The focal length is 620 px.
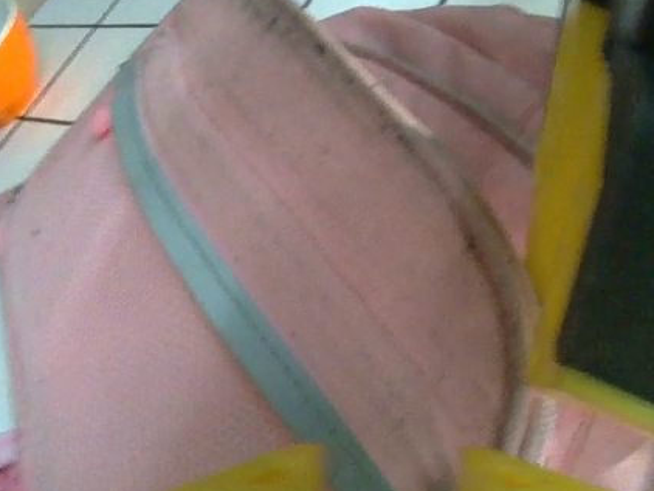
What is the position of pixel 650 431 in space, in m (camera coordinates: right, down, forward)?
(0.043, 0.025, 0.078)

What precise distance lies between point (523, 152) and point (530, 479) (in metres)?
0.112

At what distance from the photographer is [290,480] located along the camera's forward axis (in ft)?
0.261

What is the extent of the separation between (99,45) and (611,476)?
48.4 centimetres

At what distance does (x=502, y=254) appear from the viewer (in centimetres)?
12.4

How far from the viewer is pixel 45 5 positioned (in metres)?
0.578

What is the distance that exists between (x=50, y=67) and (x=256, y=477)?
50.5cm

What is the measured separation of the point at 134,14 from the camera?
50.4 centimetres

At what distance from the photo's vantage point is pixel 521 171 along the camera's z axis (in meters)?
0.169

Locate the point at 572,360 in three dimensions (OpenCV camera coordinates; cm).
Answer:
(3.1, 1.4, 7.4)

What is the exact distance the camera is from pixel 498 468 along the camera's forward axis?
81mm

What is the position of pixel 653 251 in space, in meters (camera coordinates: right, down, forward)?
(0.033, 0.001, 0.059)

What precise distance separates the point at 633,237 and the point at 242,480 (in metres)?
0.056

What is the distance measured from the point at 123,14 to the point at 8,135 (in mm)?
132

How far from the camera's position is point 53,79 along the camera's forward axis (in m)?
0.496

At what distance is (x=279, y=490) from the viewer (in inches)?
3.04

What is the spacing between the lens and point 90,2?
0.547 meters

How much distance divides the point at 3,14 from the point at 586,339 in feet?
1.706
